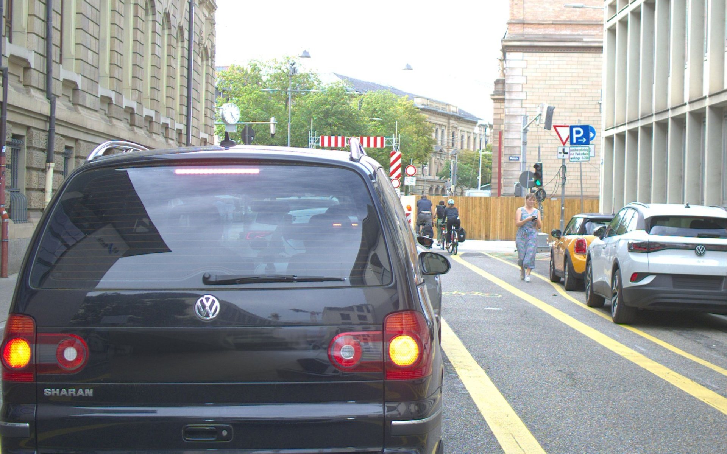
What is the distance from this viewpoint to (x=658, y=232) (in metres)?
16.7

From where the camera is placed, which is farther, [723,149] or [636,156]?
[636,156]

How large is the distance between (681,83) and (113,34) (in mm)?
15802

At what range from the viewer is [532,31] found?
211ft

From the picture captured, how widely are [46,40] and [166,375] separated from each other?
21204 mm

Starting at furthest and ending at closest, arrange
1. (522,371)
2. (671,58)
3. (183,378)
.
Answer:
(671,58) → (522,371) → (183,378)

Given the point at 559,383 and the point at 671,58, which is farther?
the point at 671,58

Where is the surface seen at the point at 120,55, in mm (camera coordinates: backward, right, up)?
(-33166, -6157, 4255)

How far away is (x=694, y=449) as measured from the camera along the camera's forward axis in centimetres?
834

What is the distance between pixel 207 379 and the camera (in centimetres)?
470

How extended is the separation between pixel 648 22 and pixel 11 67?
24.1 meters

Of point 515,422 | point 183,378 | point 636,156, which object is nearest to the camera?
point 183,378

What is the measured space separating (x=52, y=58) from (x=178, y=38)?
17.7 m

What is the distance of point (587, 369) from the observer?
12243mm

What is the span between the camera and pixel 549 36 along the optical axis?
64222 mm

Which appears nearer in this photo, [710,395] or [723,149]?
[710,395]

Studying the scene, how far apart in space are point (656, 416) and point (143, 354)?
5864 mm

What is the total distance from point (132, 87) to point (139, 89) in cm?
234

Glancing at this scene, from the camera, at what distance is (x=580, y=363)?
499 inches

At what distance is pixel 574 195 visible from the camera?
64094mm

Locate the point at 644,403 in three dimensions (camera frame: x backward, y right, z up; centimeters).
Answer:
(-1018, 222, -141)

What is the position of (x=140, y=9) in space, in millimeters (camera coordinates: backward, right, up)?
(-36368, -6178, 5930)

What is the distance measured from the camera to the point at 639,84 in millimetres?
40664
